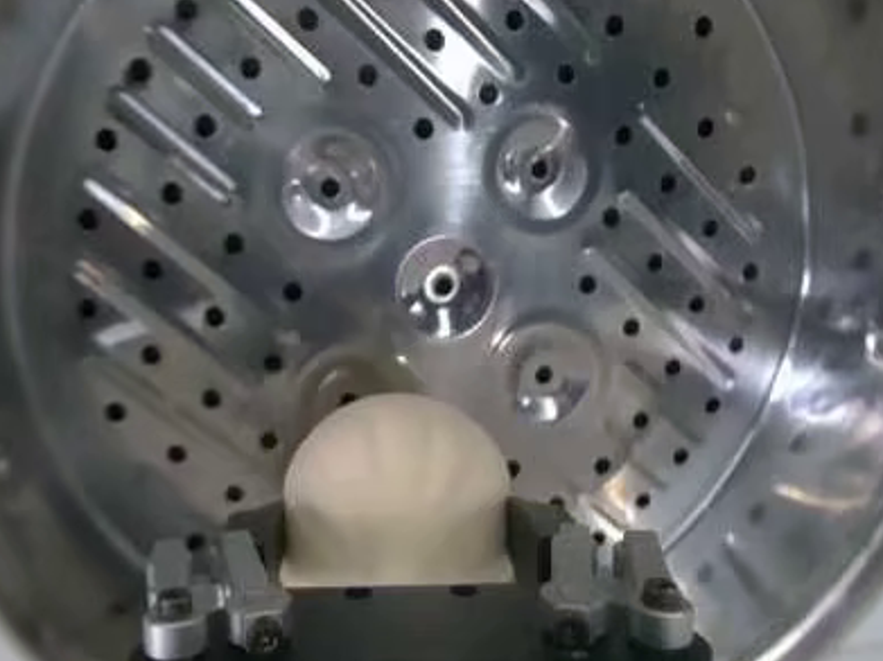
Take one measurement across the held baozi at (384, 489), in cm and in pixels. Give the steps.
Real size ≈ 7.1 cm
Edge pixels: (283, 491), (509, 487)
Size in the image = √((509 - 283)² + (491 - 487)²) = 226 px
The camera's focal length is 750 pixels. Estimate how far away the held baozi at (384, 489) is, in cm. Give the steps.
Depth = focal length · real size / size in the image = 750 · 7.1 / 226 = 23.6 cm
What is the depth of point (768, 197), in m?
0.270
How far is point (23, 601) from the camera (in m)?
0.188
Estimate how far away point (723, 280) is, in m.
0.277
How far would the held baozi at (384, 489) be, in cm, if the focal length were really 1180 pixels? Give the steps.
Depth = focal length · real size / size in the image = 1180 · 7.1 / 226 = 37.1 cm
